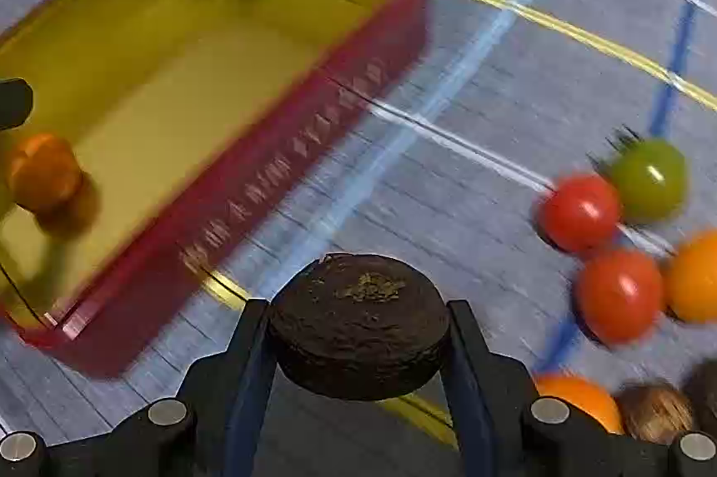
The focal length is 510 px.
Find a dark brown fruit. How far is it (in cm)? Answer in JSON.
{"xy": [356, 325], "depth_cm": 10.4}
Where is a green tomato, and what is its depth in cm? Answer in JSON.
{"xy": [648, 176], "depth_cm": 17.2}
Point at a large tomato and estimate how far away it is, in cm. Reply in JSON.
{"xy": [583, 209], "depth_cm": 17.1}
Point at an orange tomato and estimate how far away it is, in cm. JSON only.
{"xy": [713, 270], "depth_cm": 14.8}
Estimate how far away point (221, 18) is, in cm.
28.8
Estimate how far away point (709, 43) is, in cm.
26.1
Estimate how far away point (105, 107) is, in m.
0.252
